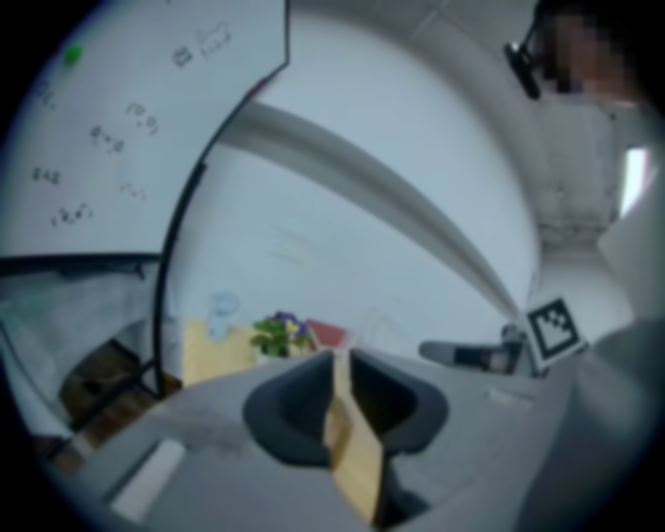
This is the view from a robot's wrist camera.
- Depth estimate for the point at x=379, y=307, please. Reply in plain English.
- Maybe 800 mm.
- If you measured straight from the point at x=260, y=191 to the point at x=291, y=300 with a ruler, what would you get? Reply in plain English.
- Roughly 492 mm in a straight line.
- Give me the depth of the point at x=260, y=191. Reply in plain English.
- Around 581 mm.
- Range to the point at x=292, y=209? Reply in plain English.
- Roughly 628 mm from the viewpoint.
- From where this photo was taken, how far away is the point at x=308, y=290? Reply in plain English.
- 686 mm from the camera.
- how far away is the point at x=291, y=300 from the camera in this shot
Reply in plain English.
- Roughly 670 mm from the viewpoint.
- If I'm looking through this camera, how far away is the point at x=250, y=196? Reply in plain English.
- That's 573 mm.
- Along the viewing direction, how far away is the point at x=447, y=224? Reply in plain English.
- The point at x=447, y=224 sits about 736 mm away.
